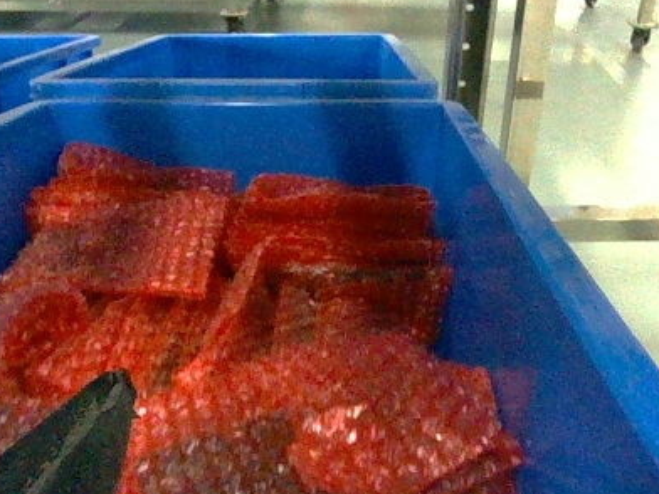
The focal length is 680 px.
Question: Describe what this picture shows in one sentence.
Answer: A blue bin holding many red bubble-wrap packages sits in front of other blue bins, with metal posts and a pale, shiny floor in the background.

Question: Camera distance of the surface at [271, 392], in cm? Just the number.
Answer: 29

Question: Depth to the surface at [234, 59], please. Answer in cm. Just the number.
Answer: 99

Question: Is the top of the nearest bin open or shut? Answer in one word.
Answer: Open

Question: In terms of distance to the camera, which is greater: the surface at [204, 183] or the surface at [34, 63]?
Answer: surface at [34, 63]

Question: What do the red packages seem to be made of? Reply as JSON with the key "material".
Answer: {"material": "plastic bubble wrap"}

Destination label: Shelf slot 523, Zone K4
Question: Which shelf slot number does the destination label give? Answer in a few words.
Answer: Shelf slot 523

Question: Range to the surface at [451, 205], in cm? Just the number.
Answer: 45

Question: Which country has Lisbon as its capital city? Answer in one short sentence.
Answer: Lisbon is the capital of Portugal.

